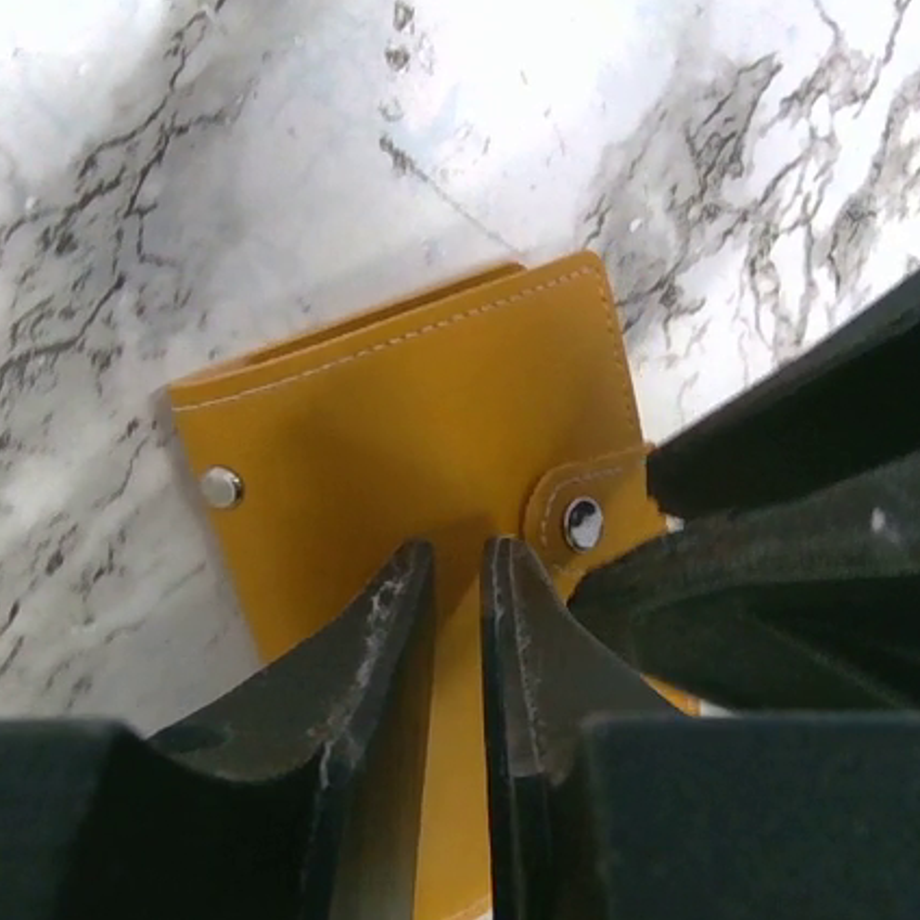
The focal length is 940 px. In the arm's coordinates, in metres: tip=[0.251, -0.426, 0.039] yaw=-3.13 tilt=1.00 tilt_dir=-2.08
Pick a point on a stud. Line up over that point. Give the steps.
Stud: at (218, 487)
Spot straight below the gripper: (464, 559)
Gap right in the image: about -0.034 m
Gap up in the image: about 0.012 m
Image right, in the arm's axes = (cos(yaw), sin(yaw)) = (cos(-3.13), sin(-3.13)) = (-1.000, -0.012)
Image up, in the arm's axes = (-sin(yaw), cos(yaw)) = (0.012, -1.000)
Move = gap right * image right + gap up * image up = -0.034 * (-1.000, -0.012) + 0.012 * (0.012, -1.000) = (0.034, -0.012) m
New position = tip + move = (0.251, -0.426) + (0.034, -0.012) = (0.285, -0.438) m
Length of the move = sqrt(0.034^2 + (-0.012)^2) = 0.036 m
Lined up before moving (within 0.02 m)? 0.036 >= 0.02, so no
